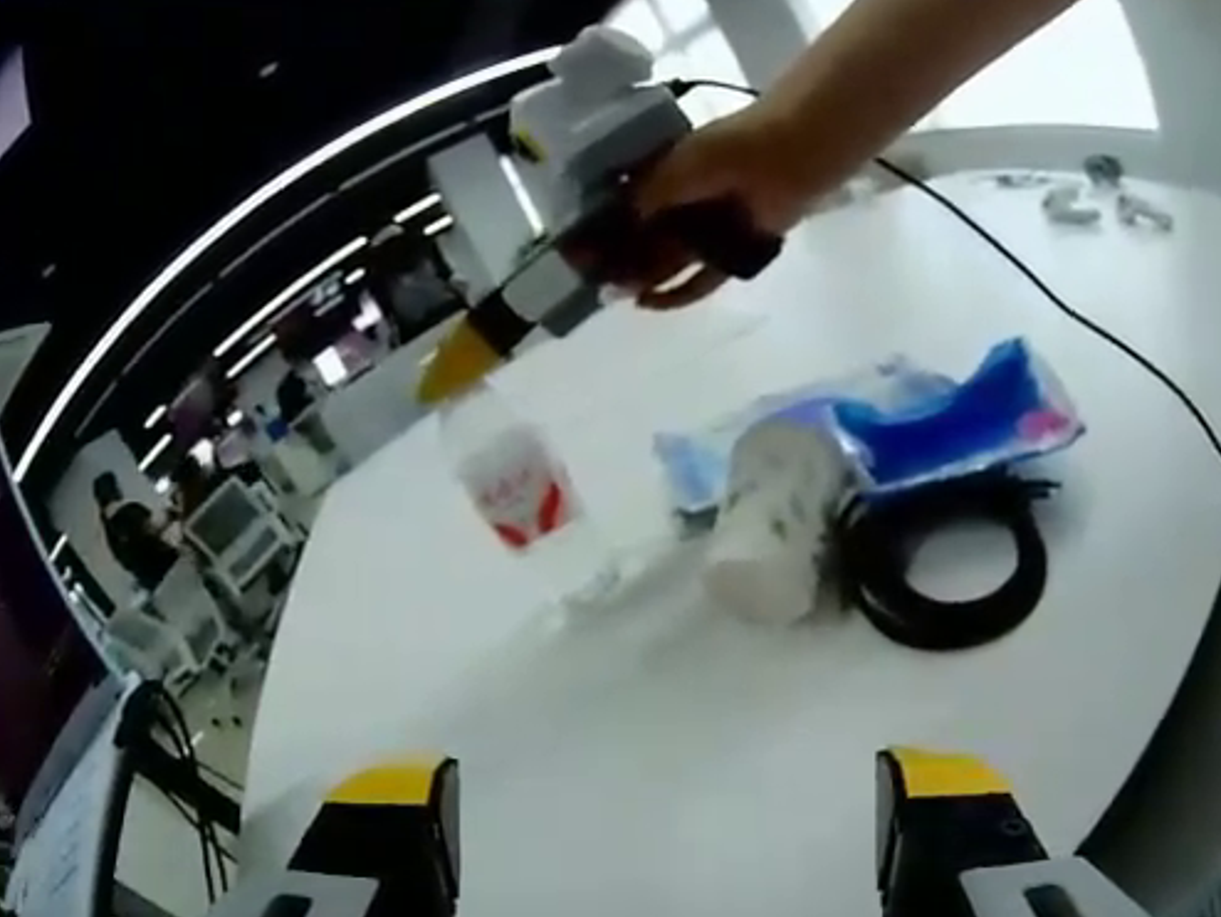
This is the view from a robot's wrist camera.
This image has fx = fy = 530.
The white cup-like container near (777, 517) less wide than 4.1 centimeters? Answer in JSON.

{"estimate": false}

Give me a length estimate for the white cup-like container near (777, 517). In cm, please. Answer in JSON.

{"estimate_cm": 9.9}

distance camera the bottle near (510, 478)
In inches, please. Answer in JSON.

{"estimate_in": 10.3}

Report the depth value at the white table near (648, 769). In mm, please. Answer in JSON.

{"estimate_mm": 220}

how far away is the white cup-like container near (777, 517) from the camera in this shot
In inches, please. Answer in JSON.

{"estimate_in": 9.1}

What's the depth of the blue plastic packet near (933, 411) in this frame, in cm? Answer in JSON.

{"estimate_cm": 25.3}

